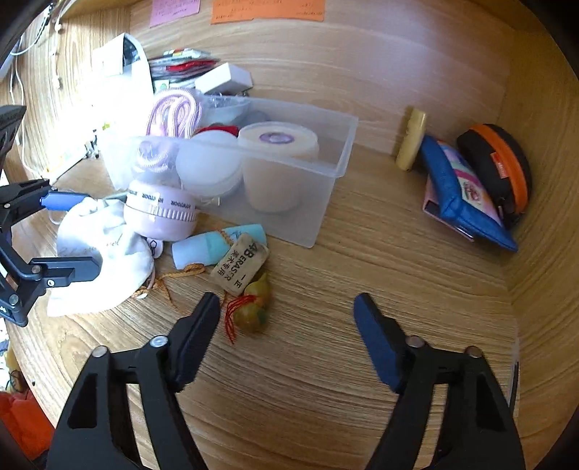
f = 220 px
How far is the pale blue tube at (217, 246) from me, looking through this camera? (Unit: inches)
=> 6.2
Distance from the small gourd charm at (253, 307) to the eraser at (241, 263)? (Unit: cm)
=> 3.4
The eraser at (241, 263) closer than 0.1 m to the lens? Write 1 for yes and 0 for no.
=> 0
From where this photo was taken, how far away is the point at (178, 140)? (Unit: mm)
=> 143
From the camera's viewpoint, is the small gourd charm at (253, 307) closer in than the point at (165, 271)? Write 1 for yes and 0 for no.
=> 1
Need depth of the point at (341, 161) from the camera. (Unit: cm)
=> 13.6
